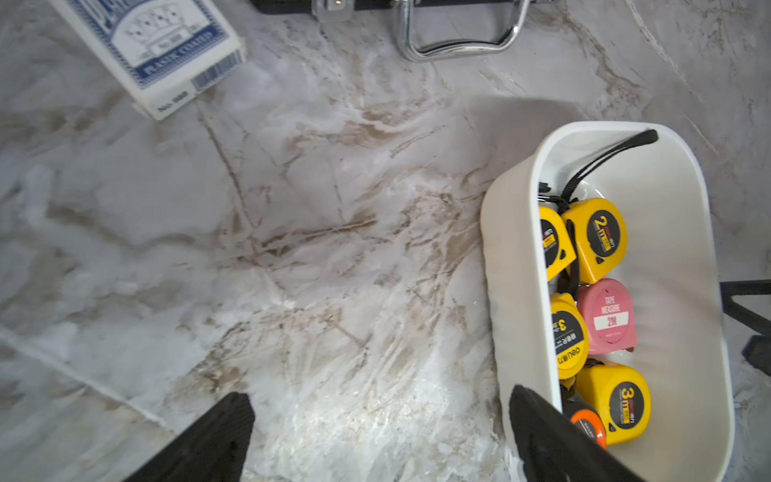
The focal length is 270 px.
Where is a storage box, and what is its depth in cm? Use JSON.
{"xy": [651, 181], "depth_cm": 22.0}
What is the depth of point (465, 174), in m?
0.215
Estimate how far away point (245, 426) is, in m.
0.091
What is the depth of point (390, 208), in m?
0.195
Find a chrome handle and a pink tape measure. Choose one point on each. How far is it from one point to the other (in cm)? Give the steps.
Chrome handle: at (448, 49), depth ~ 20.7 cm
Pink tape measure: at (606, 310), depth ~ 21.7 cm
Difference across the image ~ 23.0 cm
Depth difference = 21.7 - 20.7 = 1.0 cm
Distance = sqrt(difference across the image**2 + depth difference**2) = sqrt(23.0**2 + 1.0**2) = 23.0 cm
